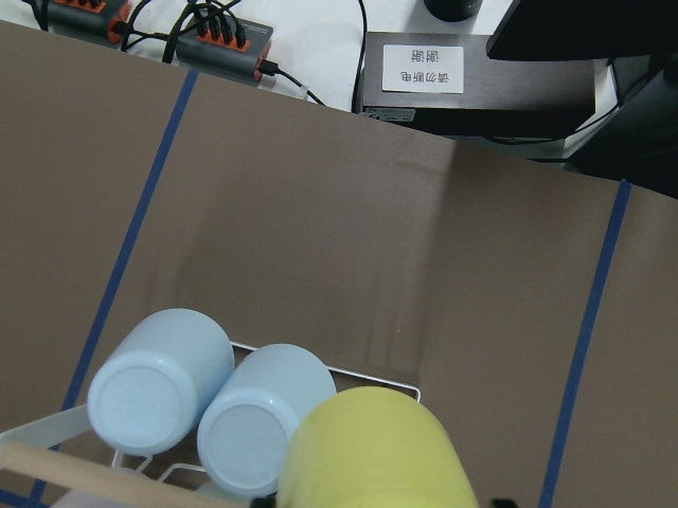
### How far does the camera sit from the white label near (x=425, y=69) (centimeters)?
about 48.7 cm

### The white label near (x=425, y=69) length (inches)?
about 3.1 in

